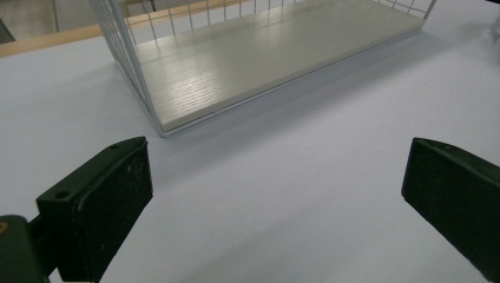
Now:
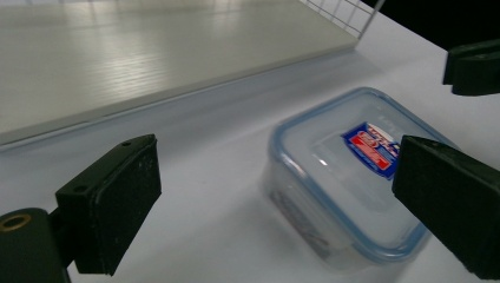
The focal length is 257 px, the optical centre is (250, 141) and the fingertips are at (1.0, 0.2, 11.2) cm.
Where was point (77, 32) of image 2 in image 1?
[166, 59]
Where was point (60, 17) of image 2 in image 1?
[156, 49]
